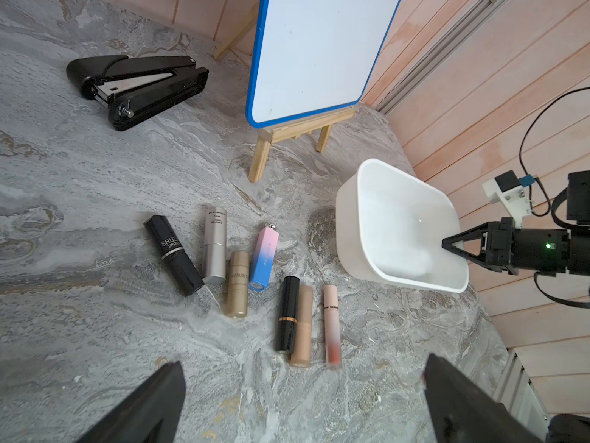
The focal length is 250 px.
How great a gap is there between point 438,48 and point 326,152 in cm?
47.3

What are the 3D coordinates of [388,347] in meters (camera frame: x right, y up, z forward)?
(0.137, -0.173, 0.363)

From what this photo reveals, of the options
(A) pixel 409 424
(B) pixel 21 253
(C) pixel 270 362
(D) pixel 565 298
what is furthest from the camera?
(D) pixel 565 298

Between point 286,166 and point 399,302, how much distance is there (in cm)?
28.6

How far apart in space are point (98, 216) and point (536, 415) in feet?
2.81

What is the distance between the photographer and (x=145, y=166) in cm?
27.5

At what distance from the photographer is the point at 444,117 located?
27.30 inches

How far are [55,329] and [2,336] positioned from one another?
2.5cm

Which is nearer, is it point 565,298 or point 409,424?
point 409,424

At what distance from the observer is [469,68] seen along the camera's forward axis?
2.116 feet

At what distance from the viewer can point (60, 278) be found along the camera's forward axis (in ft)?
0.65

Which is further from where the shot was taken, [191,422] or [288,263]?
[288,263]

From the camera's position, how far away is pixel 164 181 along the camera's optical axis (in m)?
0.28

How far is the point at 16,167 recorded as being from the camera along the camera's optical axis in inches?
8.33

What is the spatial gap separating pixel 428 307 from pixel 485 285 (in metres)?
0.30

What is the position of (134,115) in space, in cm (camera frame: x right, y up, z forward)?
(-16.8, 10.4, 27.5)

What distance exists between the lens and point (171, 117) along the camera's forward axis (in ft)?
1.05

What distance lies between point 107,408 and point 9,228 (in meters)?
0.14

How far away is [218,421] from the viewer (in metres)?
0.21

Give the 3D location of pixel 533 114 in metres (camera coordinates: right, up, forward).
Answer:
(0.545, 0.228, 0.563)

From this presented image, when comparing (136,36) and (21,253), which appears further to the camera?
(136,36)

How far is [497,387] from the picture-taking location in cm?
48.5

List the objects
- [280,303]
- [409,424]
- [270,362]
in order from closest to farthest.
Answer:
[270,362] → [280,303] → [409,424]
